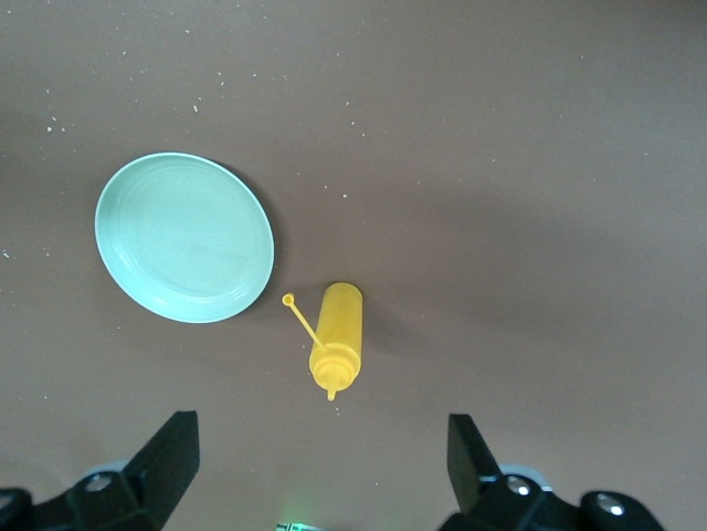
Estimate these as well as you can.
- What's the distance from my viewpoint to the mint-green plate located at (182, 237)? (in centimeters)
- 49.3cm.
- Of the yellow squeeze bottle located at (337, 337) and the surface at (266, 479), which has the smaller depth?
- The yellow squeeze bottle located at (337, 337).
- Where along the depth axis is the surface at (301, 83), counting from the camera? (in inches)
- 17.0in.
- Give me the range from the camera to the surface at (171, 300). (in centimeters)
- 51.5cm.
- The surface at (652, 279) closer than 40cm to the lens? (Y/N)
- N.
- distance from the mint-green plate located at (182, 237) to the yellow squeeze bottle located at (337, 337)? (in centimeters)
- 23.1cm.
